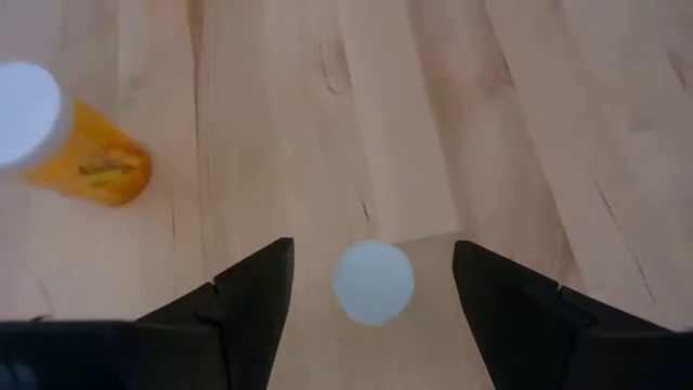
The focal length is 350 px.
Operator: Is the small bottle located at column 73, row 156 to your left, gripper-wise?
Robot: yes
Operator: teleop check: sideways distance from claw to the white cap located at column 35, row 104, in millimeters? A rough figure will do. Tell me briefly.
Robot: Maybe 128 mm left.
Operator: Do the fingers need to come up or go down in the wrist cam's view to aim at the white cap located at column 35, row 104? Answer in a sentence.
Robot: Shift up, then it points at the white cap located at column 35, row 104.
Operator: The white cap located at column 35, row 104: how far in front of the fingers, along the direction the hand points, in millimeters? A rough figure will do. Tell me briefly.
Robot: 37 mm.
Operator: Still short of the small bottle located at column 73, row 156 after the jaws advance 20 mm straight ahead?
Robot: yes
